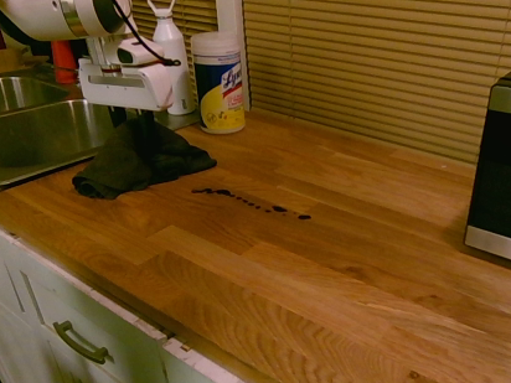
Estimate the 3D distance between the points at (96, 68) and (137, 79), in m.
0.096
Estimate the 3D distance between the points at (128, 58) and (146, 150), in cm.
17.3
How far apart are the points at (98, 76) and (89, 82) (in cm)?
2.8
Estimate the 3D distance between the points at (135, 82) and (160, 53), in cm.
6.5
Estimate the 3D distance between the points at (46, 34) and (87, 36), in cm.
5.5
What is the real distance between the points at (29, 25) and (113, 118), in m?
0.231
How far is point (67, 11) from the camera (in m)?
0.693
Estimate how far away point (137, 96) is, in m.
0.845
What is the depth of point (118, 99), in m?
0.873
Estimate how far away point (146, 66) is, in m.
0.811
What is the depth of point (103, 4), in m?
0.699
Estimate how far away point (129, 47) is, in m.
0.801
